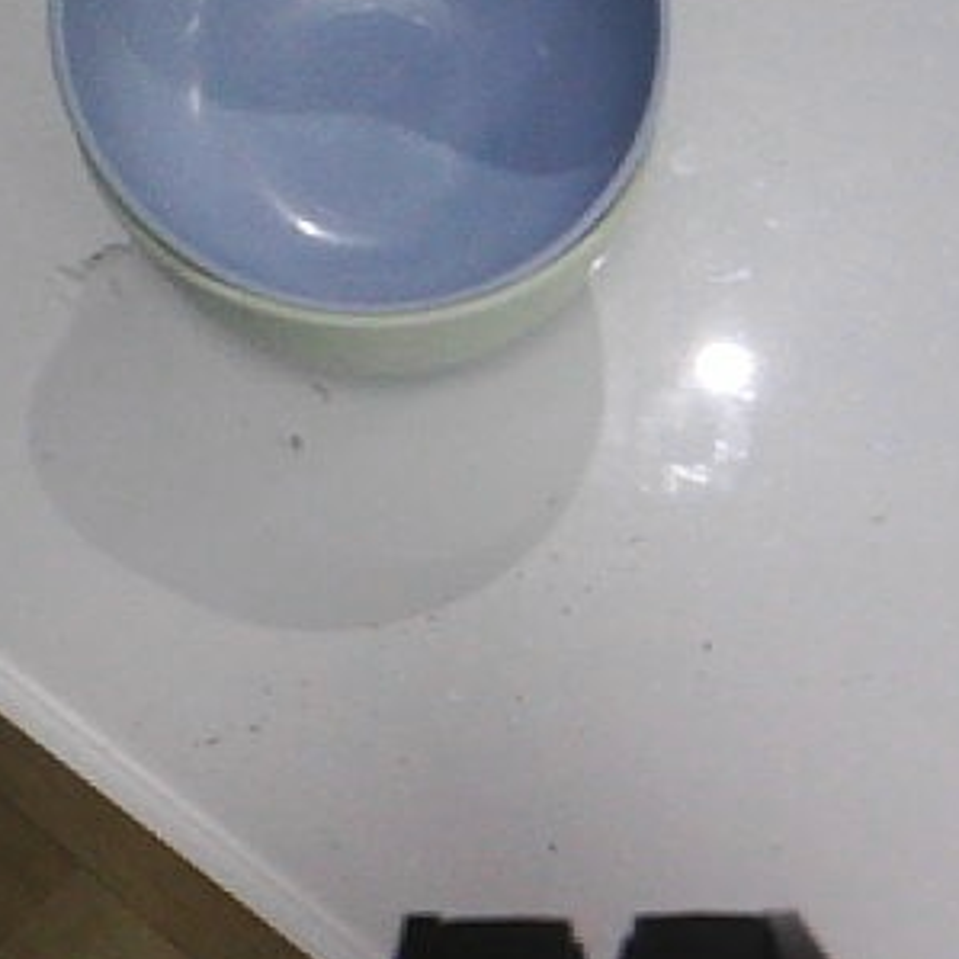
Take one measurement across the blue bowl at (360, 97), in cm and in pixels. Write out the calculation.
Actual size ≈ 13.1 cm
Edge pixels: (62, 96), (655, 96)
Size in pixels = 655 − 62 = 593 px
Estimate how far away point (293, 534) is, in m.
0.381
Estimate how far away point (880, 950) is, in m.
0.349
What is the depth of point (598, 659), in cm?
37.2
